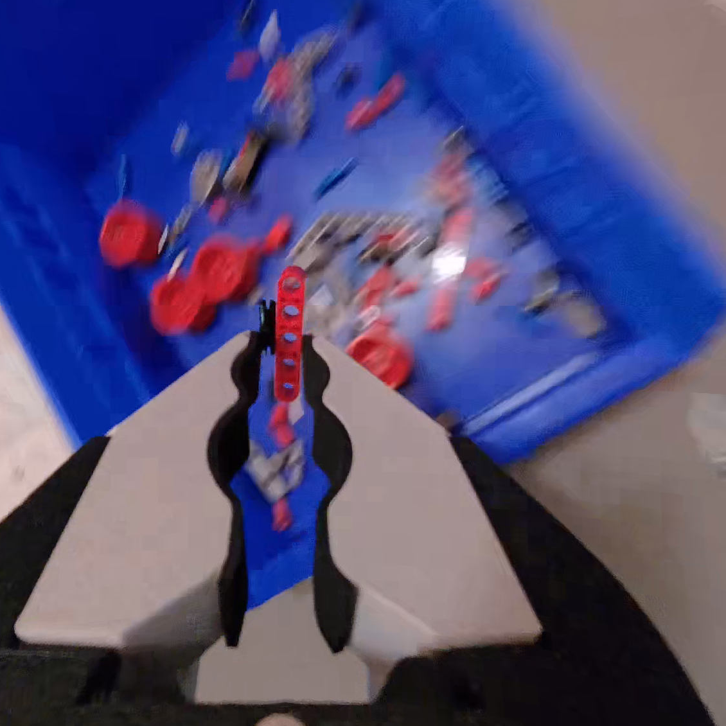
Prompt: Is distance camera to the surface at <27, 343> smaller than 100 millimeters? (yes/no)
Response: No.

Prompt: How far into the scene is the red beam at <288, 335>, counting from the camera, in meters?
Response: 0.148 meters.

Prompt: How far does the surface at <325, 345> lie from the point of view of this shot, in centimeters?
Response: 12.7 centimeters.

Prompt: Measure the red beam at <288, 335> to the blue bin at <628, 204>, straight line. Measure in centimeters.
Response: 10.3 centimeters.

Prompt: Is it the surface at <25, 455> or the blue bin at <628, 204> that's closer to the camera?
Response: The blue bin at <628, 204>.

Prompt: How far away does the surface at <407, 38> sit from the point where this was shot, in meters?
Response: 0.239 meters.

